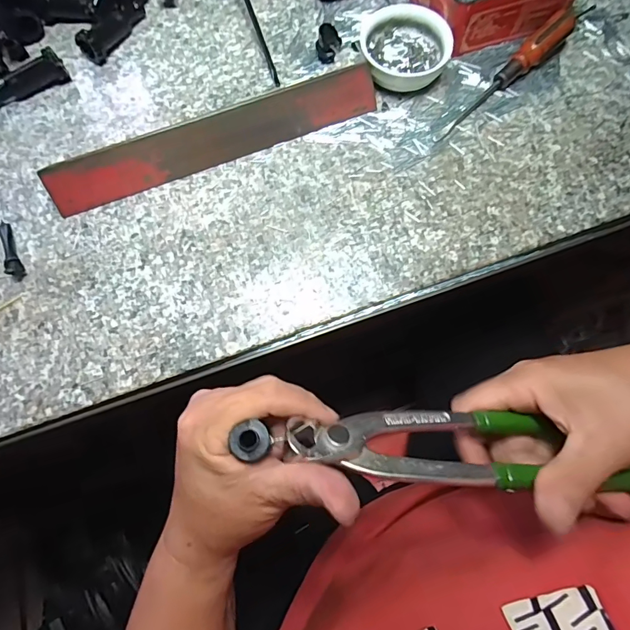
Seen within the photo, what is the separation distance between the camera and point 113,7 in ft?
1.246

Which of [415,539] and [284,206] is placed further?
[284,206]

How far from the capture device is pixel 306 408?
21.7cm

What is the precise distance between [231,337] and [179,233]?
92mm

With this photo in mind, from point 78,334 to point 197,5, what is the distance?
31.6cm

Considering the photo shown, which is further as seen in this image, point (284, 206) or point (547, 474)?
point (284, 206)

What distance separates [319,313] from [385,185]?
0.116 metres

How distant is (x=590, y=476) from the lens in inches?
8.09

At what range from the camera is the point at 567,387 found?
22.6cm

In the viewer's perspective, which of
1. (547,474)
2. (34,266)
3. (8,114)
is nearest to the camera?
(547,474)

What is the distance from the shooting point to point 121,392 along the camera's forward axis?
0.969 ft

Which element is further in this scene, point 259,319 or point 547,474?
point 259,319

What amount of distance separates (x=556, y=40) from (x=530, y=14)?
0.032 m

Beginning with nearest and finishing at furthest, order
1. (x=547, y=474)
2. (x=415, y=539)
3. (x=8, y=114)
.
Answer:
(x=547, y=474), (x=415, y=539), (x=8, y=114)

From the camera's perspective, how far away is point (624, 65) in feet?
1.243

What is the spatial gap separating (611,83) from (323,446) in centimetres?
39.3

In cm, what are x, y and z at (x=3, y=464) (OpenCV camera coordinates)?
(-59.3, 28.3, 83.6)

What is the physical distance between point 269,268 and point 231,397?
0.133 meters

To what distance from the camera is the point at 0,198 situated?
0.339 m

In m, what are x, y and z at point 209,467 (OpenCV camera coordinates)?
(-0.049, 0.070, 0.204)

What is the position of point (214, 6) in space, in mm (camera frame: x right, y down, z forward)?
(-92, -282, 398)

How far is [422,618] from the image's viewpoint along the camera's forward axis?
21.8cm

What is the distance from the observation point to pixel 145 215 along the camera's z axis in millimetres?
334
